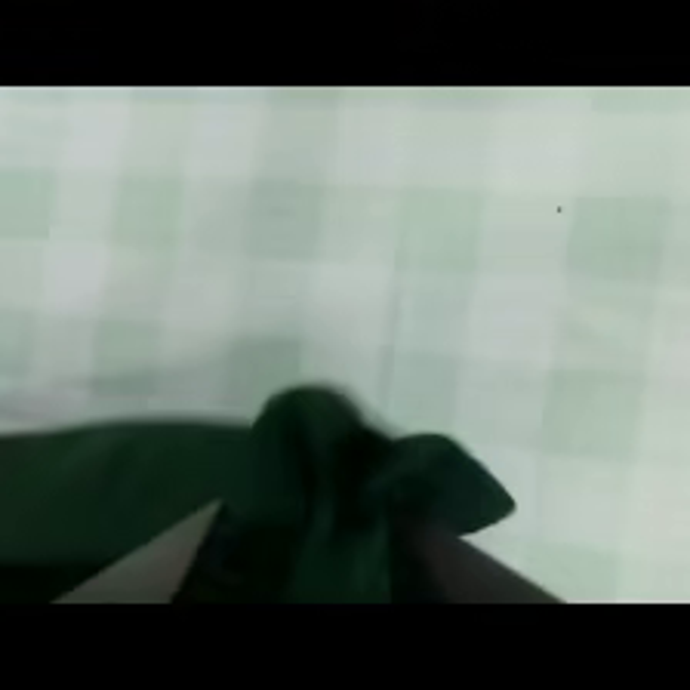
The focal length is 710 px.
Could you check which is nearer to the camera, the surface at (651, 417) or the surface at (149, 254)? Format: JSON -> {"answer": "surface at (651, 417)"}
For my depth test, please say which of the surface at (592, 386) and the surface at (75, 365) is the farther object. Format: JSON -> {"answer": "surface at (75, 365)"}
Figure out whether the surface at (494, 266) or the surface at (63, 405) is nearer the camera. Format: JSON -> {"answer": "surface at (494, 266)"}
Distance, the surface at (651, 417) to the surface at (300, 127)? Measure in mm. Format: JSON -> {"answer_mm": 227}
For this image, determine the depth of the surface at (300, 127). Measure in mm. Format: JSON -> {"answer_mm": 377}
